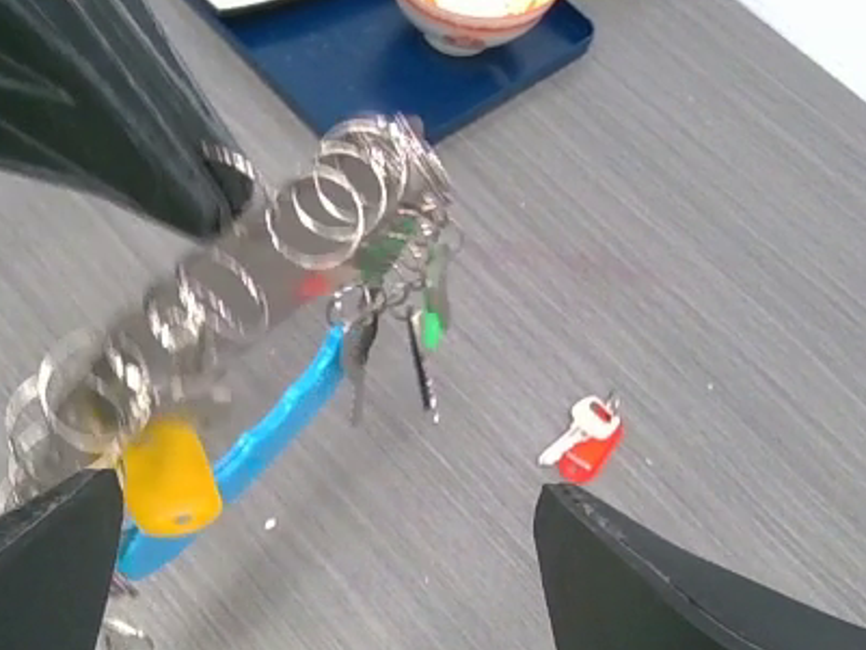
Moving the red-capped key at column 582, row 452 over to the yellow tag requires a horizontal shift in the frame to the left.
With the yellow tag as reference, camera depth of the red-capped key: farther.
